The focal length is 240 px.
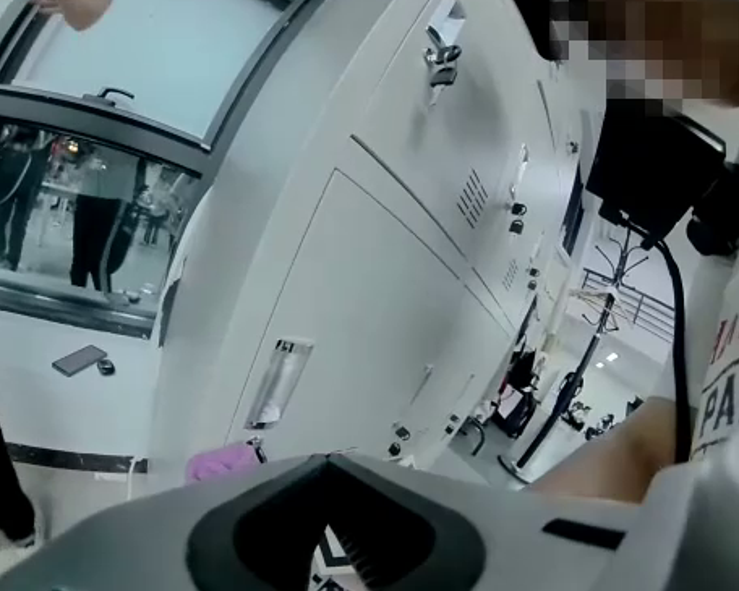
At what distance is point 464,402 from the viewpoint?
0.706 meters

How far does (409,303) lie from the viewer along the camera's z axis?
0.311m

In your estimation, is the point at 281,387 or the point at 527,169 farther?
the point at 527,169

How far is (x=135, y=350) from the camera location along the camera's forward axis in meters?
0.560

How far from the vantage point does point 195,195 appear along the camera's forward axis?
674 millimetres

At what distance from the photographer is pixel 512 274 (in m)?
0.569

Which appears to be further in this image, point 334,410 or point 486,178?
point 486,178

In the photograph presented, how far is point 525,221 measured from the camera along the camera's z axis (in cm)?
52.1

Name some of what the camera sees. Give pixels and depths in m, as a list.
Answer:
- cloth (221,462): 0.173 m

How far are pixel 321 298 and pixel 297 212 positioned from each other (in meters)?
0.078

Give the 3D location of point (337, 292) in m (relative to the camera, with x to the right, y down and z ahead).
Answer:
(-0.029, -0.003, 0.227)

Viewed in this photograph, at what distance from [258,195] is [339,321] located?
0.139m

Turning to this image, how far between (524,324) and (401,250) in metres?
1.457

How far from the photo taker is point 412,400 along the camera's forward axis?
0.434m

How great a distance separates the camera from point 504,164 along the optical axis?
375 mm

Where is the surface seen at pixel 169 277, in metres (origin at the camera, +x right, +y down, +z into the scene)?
(-0.403, -0.051, 0.403)

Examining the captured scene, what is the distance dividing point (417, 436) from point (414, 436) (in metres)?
0.022

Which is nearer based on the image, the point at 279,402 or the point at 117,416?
the point at 279,402
